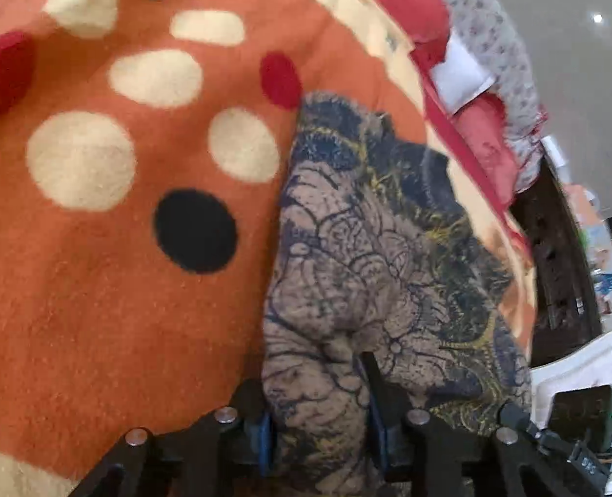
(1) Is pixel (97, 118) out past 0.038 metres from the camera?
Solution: yep
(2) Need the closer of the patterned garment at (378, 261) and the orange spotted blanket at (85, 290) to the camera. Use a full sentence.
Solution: From the camera's viewpoint, the closer of the patterned garment at (378, 261) and the orange spotted blanket at (85, 290) is the orange spotted blanket.
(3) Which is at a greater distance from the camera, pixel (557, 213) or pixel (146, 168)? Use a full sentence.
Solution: Comparing pixel (557, 213) with pixel (146, 168), the object at greater depth is pixel (557, 213).
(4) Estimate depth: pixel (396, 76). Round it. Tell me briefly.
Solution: The camera sees pixel (396, 76) at a depth of 0.20 metres.
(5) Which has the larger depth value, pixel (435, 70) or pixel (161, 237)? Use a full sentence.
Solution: In terms of distance to the camera, between pixel (435, 70) and pixel (161, 237) the larger belongs to pixel (435, 70).
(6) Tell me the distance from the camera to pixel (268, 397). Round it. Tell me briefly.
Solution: The range from the camera to pixel (268, 397) is 0.08 metres.
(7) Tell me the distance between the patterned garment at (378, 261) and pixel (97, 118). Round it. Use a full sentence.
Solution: Taking depth into account, the patterned garment at (378, 261) and pixel (97, 118) are 0.12 metres apart.
